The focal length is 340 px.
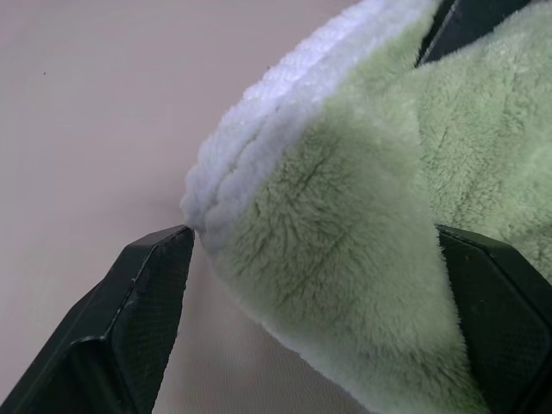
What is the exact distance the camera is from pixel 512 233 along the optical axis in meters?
0.09

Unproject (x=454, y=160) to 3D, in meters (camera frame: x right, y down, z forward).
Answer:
(0.050, -0.013, 0.094)

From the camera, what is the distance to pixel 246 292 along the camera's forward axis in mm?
76

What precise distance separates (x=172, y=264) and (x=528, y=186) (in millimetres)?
92

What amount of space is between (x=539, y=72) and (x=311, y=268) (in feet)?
0.27

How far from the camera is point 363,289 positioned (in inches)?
2.89

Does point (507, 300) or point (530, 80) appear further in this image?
point (530, 80)

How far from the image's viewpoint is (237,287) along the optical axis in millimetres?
77

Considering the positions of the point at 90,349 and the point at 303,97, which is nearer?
the point at 90,349

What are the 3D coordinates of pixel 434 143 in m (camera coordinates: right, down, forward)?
(0.044, -0.018, 0.095)

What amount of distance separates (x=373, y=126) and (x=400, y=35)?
3.2 cm

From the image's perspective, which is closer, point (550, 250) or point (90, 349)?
point (90, 349)

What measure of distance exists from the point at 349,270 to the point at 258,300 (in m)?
0.02

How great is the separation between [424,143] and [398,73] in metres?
0.03

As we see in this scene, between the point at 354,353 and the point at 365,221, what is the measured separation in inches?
1.13

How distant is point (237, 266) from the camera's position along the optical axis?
0.08 m

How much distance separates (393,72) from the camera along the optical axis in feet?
0.33

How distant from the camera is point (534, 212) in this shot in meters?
0.09

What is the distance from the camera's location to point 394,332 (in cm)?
7.2

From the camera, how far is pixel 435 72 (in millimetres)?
101

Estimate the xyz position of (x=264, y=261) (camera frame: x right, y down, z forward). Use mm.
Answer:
(-3, 12, 74)
